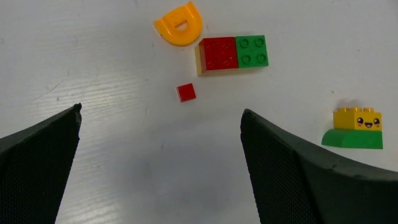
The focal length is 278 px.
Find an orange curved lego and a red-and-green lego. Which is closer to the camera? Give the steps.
Orange curved lego: at (180, 24), depth: about 30.1 cm
Red-and-green lego: at (231, 53), depth: about 27.0 cm
Comparison: 27.0 < 30.1
Closer to the camera: red-and-green lego
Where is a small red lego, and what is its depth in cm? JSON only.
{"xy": [186, 93], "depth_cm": 29.0}
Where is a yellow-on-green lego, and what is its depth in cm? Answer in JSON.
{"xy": [355, 128], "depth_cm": 28.5}
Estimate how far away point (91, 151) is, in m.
0.28
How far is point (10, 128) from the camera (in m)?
0.27
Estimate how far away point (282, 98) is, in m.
0.31
